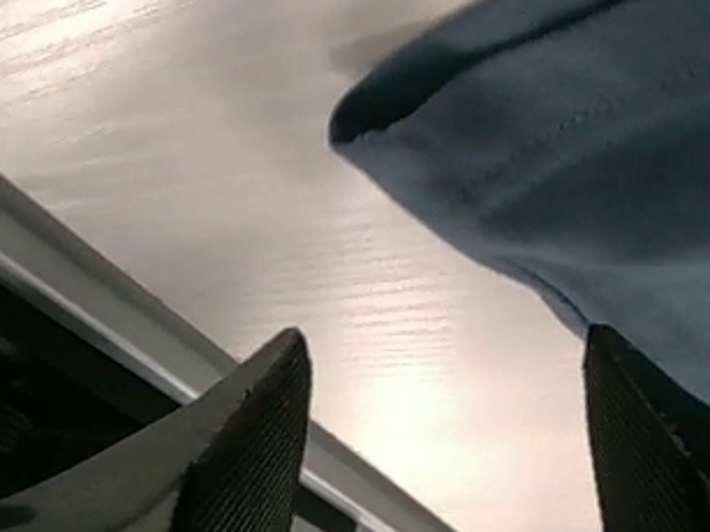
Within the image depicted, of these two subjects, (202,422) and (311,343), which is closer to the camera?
(202,422)

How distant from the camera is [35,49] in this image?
145 mm

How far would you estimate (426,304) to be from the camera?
7.30 inches

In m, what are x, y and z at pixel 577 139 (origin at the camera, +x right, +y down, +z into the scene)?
(0.033, -0.019, 0.130)

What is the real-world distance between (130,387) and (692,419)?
7.25 inches

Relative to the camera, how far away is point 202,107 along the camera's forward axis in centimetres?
14.8

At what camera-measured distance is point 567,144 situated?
0.433 ft

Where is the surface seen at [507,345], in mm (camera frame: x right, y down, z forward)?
(33, 17, 193)

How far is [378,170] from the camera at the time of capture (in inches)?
5.72

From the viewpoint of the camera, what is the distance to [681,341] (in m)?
0.17

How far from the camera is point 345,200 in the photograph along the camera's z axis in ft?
0.53

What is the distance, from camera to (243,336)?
21.8 centimetres

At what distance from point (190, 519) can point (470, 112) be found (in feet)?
0.24

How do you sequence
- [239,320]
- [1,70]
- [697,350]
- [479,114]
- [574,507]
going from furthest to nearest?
[574,507] > [239,320] > [697,350] > [1,70] > [479,114]

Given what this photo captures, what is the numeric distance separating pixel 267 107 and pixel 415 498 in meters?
0.18

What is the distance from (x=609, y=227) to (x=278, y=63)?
60 millimetres

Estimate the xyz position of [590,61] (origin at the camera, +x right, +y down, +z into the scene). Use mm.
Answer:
(32, -28, 117)

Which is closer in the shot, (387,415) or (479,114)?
(479,114)

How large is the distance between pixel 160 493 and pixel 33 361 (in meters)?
0.17

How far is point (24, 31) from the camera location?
0.14 meters

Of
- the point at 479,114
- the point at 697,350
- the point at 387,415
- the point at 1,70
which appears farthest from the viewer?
the point at 387,415

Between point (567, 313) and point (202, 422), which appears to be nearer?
point (202, 422)

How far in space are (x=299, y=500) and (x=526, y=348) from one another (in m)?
0.13
